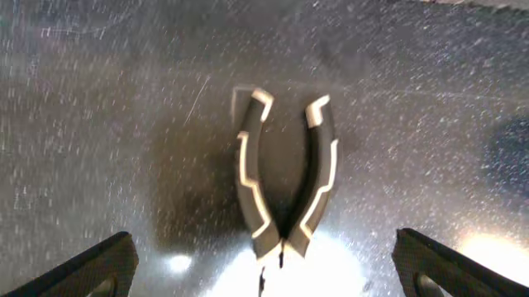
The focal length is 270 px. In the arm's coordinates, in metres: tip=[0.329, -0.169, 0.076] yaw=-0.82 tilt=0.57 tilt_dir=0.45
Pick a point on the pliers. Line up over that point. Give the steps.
Pliers: pixel (278, 251)
Going straight down, the gripper lands at: (248, 221)
Error right in the image ≈ 0.018 m
Error up in the image ≈ -0.016 m
Image right, in the arm's axes = (cos(yaw), sin(yaw)) = (cos(-0.82), sin(-0.82)) = (0.682, -0.731)
Image up, in the arm's axes = (-sin(yaw), cos(yaw)) = (0.731, 0.682)
Move = error right × image right + error up × image up = 0.018 × (0.682, -0.731) + (-0.016) × (0.731, 0.682) = (0.001, -0.024) m
Target = tip + move = (0.329, -0.169) + (0.001, -0.024) = (0.330, -0.193) m
Length of the move = √(0.001² + (-0.024)²) = 0.024 m
Already lined up (within 0.02 m)? 0.024 ≥ 0.02, so no
